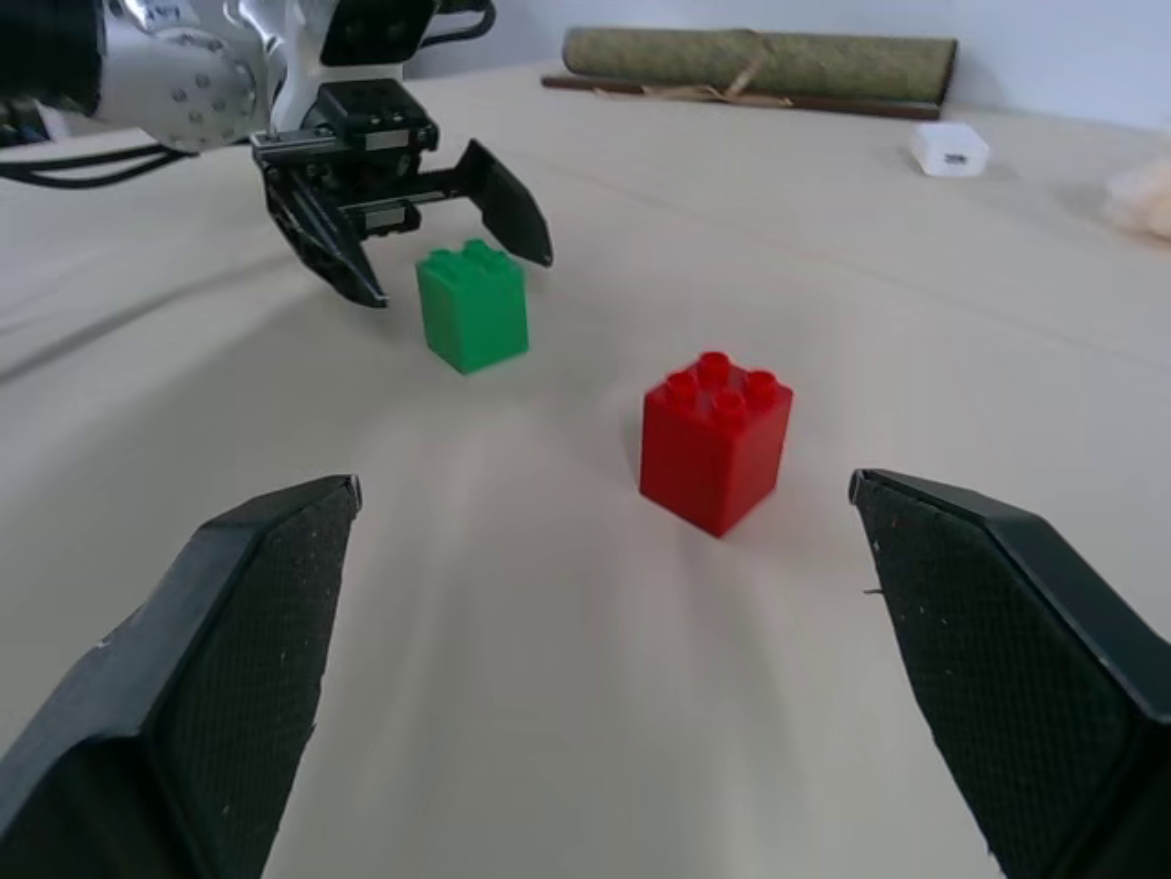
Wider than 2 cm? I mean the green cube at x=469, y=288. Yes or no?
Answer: yes
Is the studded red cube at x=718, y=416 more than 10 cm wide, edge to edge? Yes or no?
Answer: no
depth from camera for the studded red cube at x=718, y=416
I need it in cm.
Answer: 19 cm
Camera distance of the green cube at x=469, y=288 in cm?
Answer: 26 cm
